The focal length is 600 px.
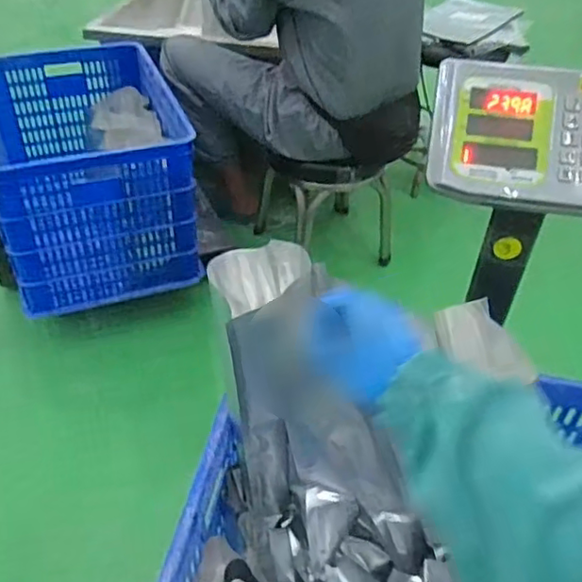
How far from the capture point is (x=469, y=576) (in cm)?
38.8

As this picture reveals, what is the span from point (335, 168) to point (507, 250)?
29.09 inches

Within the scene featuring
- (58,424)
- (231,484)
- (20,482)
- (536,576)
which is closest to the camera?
(536,576)

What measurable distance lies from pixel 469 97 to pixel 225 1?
839 mm

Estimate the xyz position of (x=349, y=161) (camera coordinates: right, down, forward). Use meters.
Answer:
(0.138, -0.306, 1.429)

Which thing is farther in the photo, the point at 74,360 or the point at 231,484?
the point at 74,360

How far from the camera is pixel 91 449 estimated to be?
113.4 cm

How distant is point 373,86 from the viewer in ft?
4.244

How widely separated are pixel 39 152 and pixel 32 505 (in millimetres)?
906

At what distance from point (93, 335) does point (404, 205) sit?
0.823 metres

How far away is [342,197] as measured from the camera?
1.840 meters

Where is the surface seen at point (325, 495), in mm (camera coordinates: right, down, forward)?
(39, 231, 682)

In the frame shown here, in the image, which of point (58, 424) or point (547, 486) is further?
point (58, 424)

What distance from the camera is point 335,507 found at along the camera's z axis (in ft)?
2.255

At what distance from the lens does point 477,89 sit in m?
0.666

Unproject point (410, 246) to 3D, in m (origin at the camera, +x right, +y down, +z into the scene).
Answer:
(0.307, -0.114, 1.553)

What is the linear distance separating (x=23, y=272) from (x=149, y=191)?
309mm

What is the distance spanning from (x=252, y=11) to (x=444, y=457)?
1.102 m

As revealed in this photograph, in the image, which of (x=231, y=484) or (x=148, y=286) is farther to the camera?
(x=148, y=286)

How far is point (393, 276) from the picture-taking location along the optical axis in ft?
5.284

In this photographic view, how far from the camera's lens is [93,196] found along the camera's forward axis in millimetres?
1195

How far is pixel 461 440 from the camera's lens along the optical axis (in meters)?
0.399

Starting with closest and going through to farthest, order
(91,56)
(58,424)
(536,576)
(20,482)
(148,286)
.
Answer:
1. (536,576)
2. (20,482)
3. (58,424)
4. (148,286)
5. (91,56)
